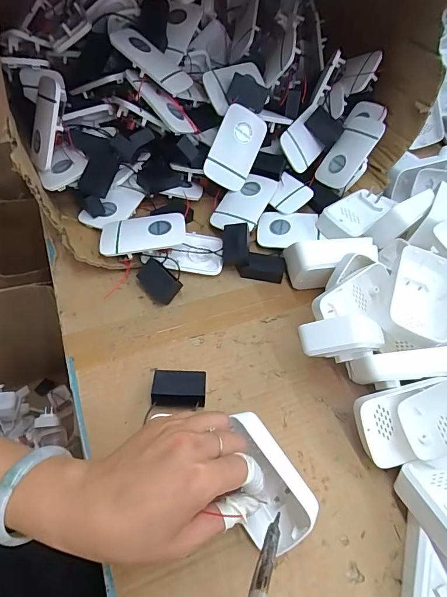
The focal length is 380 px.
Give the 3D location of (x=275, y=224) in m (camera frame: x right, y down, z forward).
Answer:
(0.067, -0.096, 0.491)

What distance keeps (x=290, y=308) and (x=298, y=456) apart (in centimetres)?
16.1

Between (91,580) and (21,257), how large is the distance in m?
1.05

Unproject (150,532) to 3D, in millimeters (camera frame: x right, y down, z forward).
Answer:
(-43, 138, 225)

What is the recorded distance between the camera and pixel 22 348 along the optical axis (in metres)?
1.05

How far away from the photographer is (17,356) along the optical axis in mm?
1067

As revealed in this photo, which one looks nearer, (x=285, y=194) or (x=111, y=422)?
(x=111, y=422)

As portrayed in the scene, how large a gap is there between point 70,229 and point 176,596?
1.225ft

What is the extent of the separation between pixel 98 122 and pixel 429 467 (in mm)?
524

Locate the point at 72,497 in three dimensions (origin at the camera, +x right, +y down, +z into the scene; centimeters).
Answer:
(-9.4, 12.4, 23.7)

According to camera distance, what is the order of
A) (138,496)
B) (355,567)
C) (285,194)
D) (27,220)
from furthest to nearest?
1. (27,220)
2. (285,194)
3. (355,567)
4. (138,496)

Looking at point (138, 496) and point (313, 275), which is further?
point (313, 275)

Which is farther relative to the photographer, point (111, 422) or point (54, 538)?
point (111, 422)

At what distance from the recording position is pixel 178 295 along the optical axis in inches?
16.90

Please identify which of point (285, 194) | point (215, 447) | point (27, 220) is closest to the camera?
point (215, 447)

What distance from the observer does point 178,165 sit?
500 mm

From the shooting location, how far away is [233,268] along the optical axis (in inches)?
18.09

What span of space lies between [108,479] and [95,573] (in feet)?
0.93

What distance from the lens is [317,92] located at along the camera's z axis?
0.53m

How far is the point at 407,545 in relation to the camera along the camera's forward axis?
0.957 ft

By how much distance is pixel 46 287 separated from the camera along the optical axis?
2.910ft

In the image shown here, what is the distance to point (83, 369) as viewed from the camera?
1.209 feet

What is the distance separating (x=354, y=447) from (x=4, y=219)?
1.15 meters
